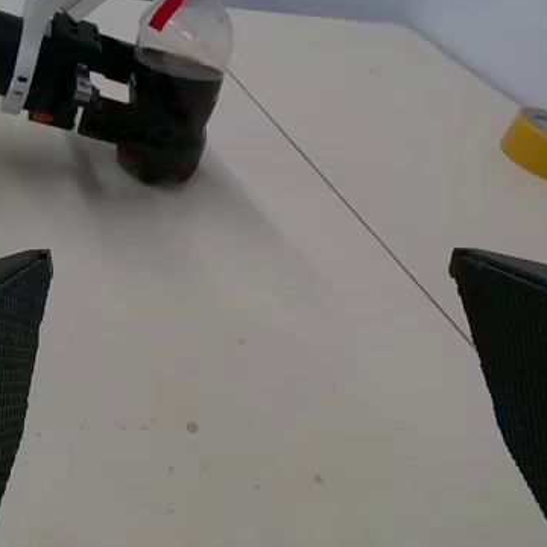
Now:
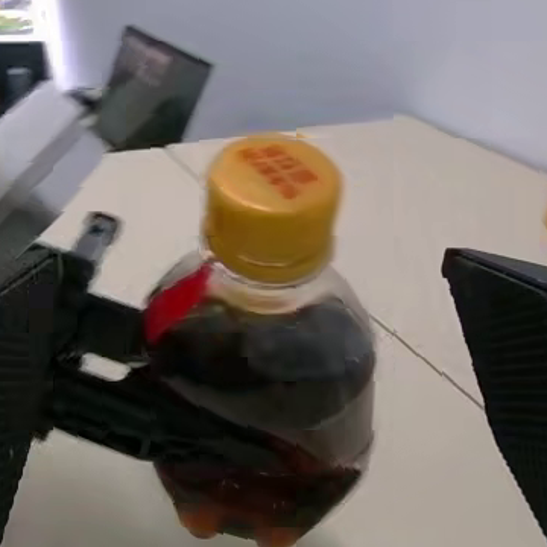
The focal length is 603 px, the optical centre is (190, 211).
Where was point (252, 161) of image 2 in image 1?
moved
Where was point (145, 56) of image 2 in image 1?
out of view
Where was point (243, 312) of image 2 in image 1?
moved
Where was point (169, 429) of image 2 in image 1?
moved
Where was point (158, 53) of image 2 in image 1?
out of view
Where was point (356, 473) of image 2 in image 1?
moved
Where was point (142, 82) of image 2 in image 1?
out of view
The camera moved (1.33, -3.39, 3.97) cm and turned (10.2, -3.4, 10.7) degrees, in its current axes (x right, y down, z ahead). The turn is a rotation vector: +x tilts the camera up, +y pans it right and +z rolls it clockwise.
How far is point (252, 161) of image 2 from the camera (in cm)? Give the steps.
Match in image 1: it moved, so can't triangulate
Depth ≈ 11.9 cm
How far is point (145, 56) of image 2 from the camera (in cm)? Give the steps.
Match in image 1: out of view, so can't triangulate
Depth ≈ 89.2 cm
